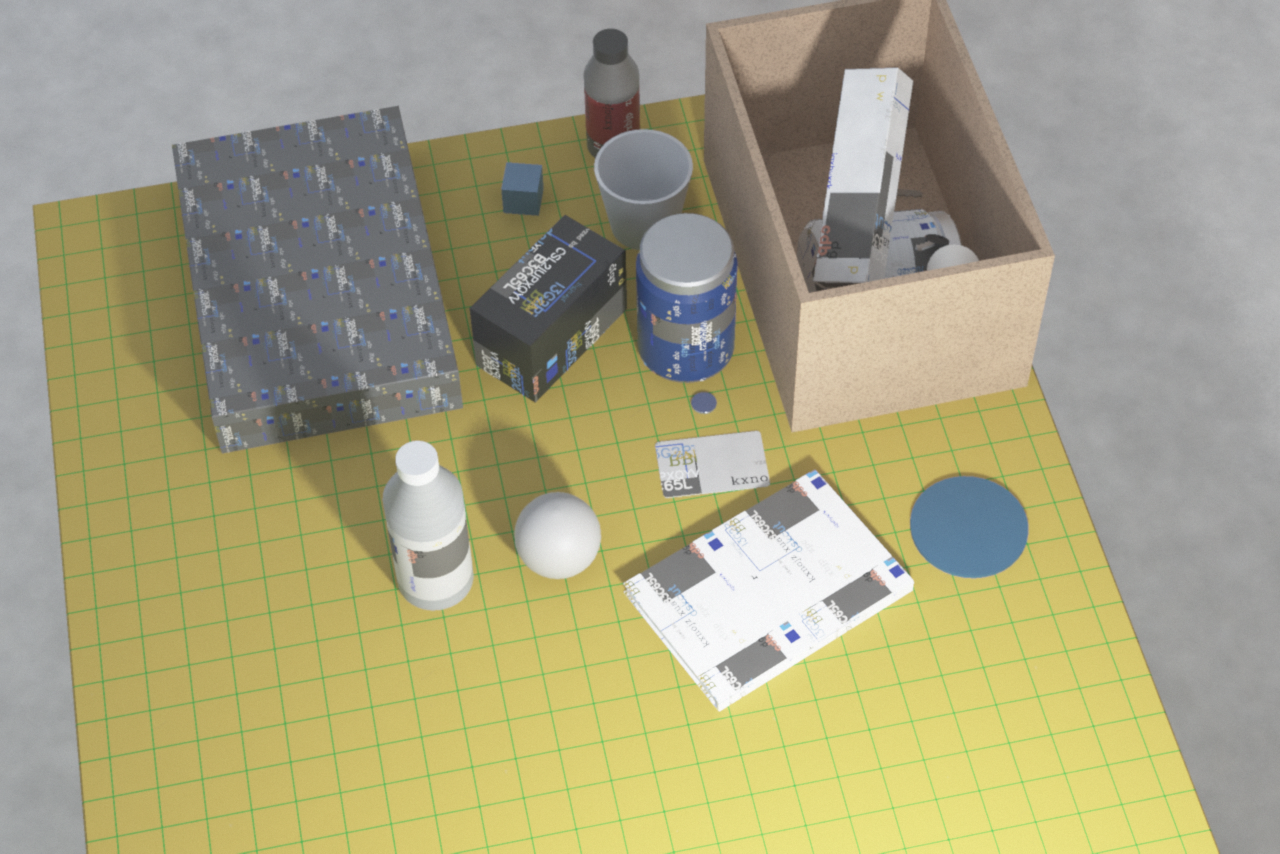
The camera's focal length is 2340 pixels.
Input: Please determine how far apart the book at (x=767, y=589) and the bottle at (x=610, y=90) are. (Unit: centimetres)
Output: 47
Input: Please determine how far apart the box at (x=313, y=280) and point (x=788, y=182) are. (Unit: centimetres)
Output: 43
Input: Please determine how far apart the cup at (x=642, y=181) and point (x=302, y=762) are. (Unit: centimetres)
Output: 60
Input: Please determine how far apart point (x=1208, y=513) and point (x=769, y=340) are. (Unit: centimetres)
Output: 95
